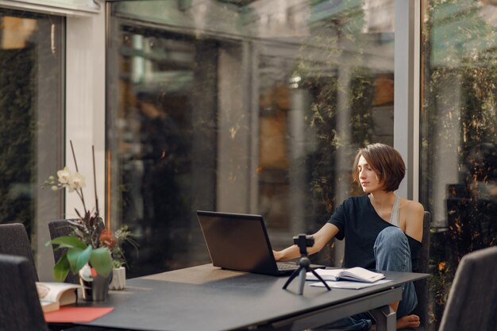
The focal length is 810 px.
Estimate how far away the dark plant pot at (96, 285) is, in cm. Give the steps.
Edges: (80, 278), (112, 278)
Real size ≈ 10.3 cm
Size in pixels = 112 - 80 = 32 px
Distance from the camera = focal length * real size / size in pixels = 810 * 10.3 / 32 = 260.7 cm
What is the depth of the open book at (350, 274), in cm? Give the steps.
Edges: (306, 274), (384, 277)
Real size ≈ 29.6 cm
Size in pixels = sqrt((384 - 306)^2 + (277 - 274)^2) = 78 px
Distance from the camera = focal length * real size / size in pixels = 810 * 29.6 / 78 = 307.4 cm
